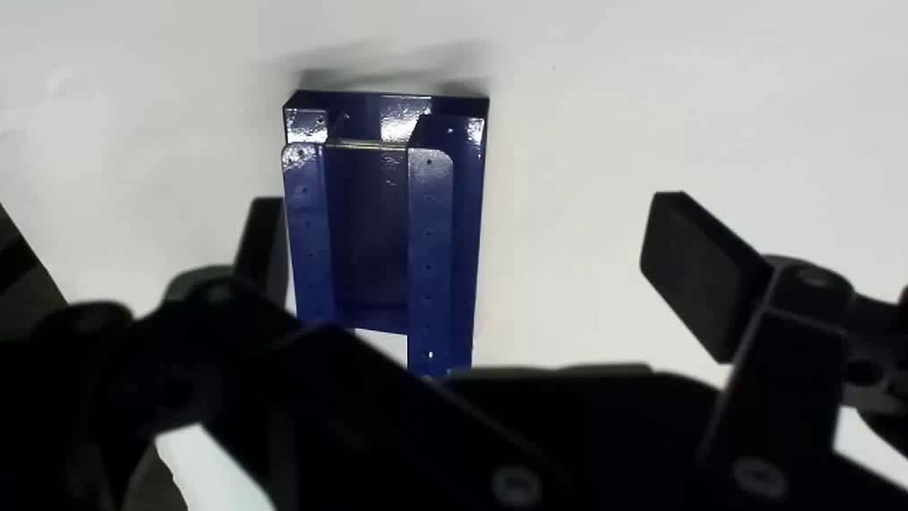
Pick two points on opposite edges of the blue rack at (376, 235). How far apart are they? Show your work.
Real size ≈ 16.1 cm
Edges: (377, 331), (386, 92)
Size in pixels = √((386 − 377)² + (331 − 92)²) = 239 px
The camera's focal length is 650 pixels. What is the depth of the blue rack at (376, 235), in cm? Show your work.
Distance = focal length × real size ÷ size in pixels = 650 × 16.1 ÷ 239 = 43.8 cm
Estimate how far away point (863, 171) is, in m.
0.38
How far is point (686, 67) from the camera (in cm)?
37.5
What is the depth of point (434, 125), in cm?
37.5
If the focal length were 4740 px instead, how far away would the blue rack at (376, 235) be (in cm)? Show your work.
Distance = focal length × real size ÷ size in pixels = 4740 × 16.1 ÷ 239 = 319.3 cm
